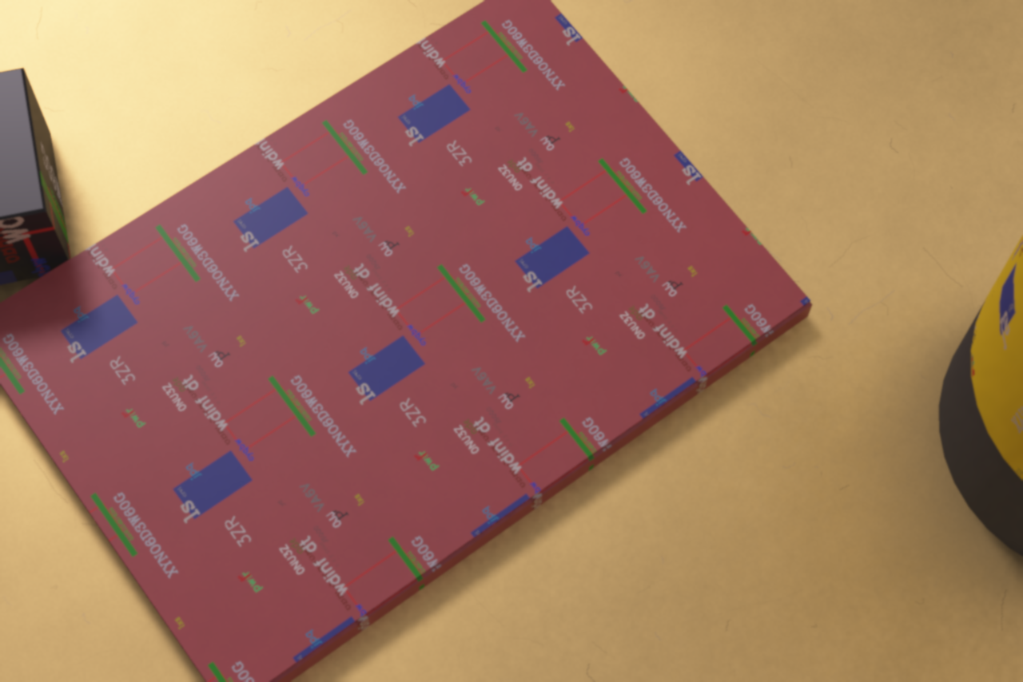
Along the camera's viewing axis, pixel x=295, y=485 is 532 millimeters out.
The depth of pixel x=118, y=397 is 541 millimeters.
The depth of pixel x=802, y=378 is 557 millimeters.
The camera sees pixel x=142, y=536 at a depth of 526 millimeters.
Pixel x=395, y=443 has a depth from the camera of 537 millimeters.
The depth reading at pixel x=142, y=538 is 526 millimeters.
